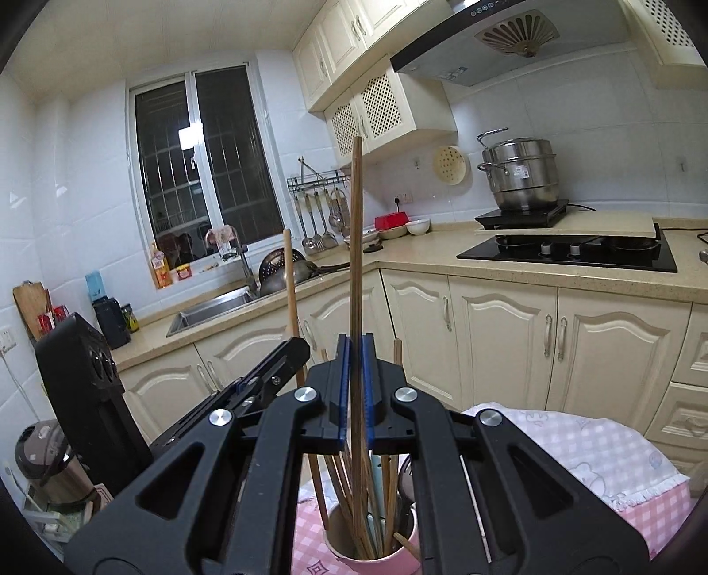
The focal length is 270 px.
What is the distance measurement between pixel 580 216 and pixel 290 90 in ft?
5.968

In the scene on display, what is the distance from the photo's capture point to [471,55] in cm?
72.9

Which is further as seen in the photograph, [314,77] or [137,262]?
[314,77]

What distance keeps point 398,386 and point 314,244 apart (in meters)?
1.642

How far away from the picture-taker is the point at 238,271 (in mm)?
1494

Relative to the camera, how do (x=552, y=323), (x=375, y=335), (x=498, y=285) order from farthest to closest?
(x=375, y=335)
(x=498, y=285)
(x=552, y=323)

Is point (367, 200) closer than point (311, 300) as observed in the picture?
No

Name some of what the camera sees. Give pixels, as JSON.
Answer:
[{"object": "checked cloth", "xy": [597, 447]}, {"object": "pink cup", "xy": [376, 555]}, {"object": "darker chopstick", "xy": [355, 265]}]

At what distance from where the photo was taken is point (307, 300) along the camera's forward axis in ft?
3.624

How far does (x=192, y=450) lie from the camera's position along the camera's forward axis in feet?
0.172

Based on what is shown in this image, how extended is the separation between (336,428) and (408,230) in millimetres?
1698

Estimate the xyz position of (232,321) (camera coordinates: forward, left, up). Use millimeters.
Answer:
(948, 466, -187)

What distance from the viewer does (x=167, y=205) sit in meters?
1.313

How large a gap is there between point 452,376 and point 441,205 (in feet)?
3.217

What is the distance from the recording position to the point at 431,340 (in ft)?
3.671

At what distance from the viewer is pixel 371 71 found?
3.765ft

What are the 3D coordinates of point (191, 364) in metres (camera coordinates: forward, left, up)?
(0.865, 0.630, -0.354)

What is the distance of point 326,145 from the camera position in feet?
5.581
